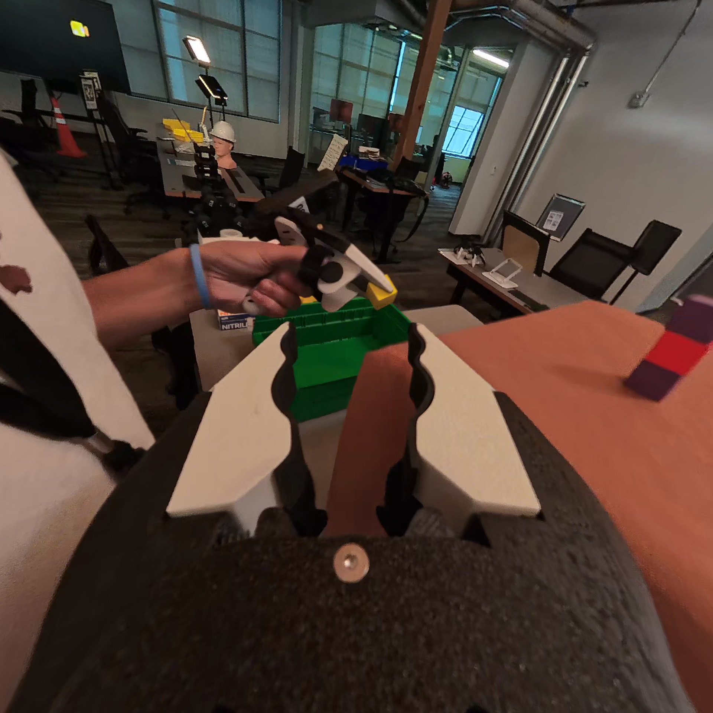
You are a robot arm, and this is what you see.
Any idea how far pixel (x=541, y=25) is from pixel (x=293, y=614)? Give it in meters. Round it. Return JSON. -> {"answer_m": 5.3}
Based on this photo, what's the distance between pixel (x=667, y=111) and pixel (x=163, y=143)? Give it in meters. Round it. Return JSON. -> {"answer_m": 5.7}
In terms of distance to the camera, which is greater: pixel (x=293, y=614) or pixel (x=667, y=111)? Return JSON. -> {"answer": "pixel (x=667, y=111)"}
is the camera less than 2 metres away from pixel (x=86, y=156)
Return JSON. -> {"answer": false}
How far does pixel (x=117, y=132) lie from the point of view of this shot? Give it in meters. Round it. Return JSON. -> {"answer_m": 3.2}
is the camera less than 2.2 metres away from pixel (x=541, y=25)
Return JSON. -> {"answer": false}
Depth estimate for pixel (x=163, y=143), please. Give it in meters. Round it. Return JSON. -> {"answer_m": 3.6}
